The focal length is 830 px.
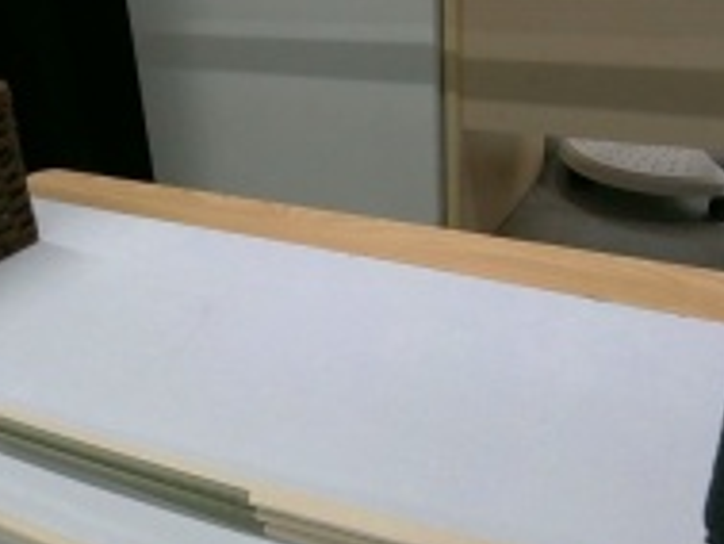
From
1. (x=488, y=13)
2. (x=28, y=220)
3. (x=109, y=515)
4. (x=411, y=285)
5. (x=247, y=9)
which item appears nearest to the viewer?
(x=109, y=515)

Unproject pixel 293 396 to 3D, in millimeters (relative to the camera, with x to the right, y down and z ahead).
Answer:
(-35, 63, 415)

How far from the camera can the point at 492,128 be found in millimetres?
1621

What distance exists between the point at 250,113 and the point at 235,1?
0.23 m

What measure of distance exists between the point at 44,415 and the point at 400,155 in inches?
52.07

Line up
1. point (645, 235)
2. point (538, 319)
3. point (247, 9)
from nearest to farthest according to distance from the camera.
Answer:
point (538, 319) → point (247, 9) → point (645, 235)

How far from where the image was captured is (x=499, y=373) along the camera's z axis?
16.72 inches

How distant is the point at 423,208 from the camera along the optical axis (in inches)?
67.27

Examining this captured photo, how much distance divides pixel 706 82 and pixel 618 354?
3.678ft

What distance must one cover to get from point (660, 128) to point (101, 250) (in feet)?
3.77

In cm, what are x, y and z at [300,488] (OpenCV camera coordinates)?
(-2.7, 9.4, 35.5)

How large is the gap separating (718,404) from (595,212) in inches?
63.84

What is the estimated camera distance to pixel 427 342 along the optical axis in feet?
1.48

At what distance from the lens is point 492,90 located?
5.208ft

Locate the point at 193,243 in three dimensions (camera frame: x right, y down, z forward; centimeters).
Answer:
(-12.0, -2.0, 58.0)

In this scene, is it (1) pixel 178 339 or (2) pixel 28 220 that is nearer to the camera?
(1) pixel 178 339

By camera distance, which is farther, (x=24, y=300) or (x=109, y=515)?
(x=24, y=300)

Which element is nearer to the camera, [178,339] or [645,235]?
[178,339]

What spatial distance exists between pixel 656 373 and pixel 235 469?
208mm

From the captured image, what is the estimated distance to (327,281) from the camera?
1.702 feet

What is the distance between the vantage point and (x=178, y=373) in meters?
0.44

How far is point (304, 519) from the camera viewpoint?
33.4 centimetres

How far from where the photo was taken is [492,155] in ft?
5.96
